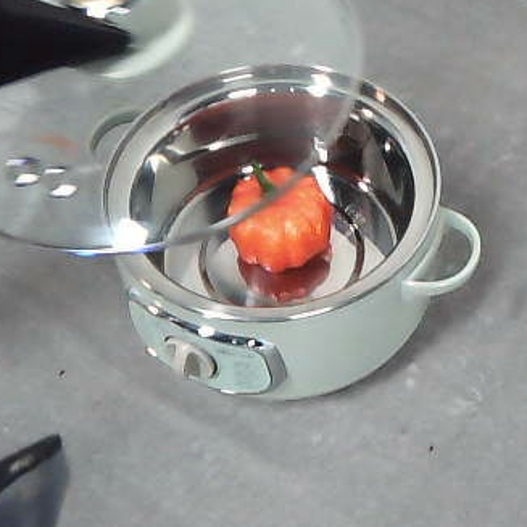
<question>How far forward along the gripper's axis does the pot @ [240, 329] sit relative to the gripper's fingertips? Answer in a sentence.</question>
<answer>To be level with the pot @ [240, 329], the gripper must still advance 30.7 cm.</answer>
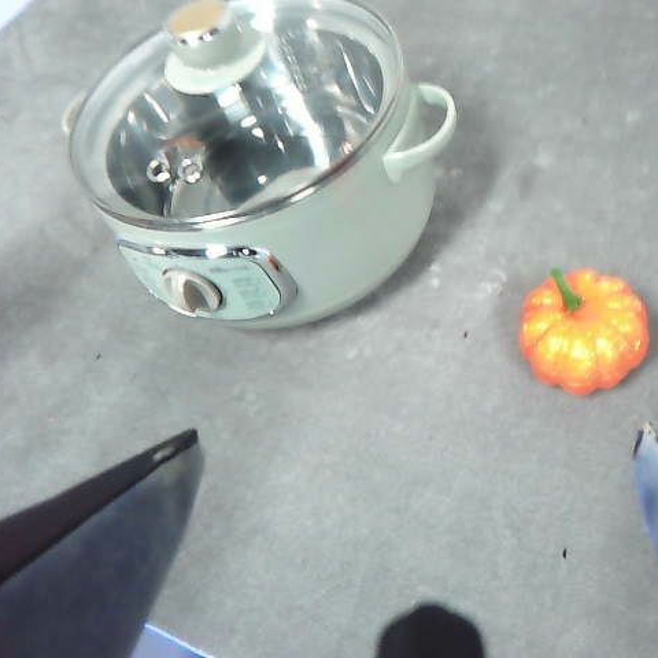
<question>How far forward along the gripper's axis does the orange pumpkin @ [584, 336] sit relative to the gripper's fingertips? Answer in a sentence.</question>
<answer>To be level with the orange pumpkin @ [584, 336], the gripper must still advance 23.7 cm.</answer>
